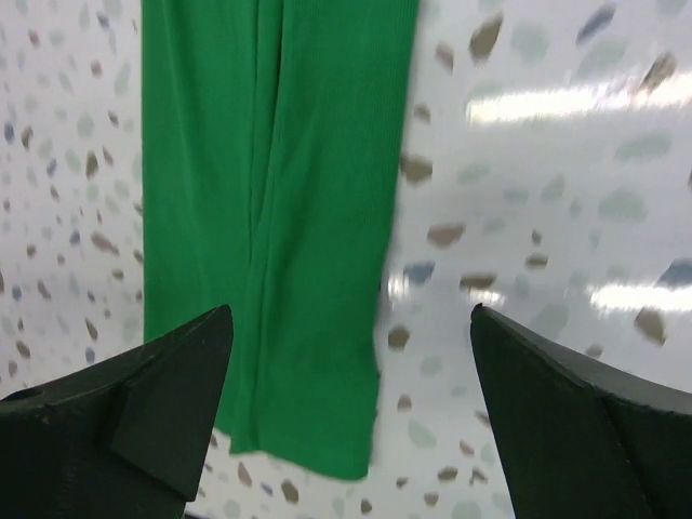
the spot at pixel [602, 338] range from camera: 0.209 meters
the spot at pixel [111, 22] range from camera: 0.281 meters
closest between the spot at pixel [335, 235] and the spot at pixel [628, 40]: The spot at pixel [628, 40]
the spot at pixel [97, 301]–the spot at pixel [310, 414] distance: 0.209 meters
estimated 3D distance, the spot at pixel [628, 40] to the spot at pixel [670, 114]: 0.036 meters
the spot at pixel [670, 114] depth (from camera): 0.180 meters
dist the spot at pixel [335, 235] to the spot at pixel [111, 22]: 0.214 meters
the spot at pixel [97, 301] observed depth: 0.348 meters
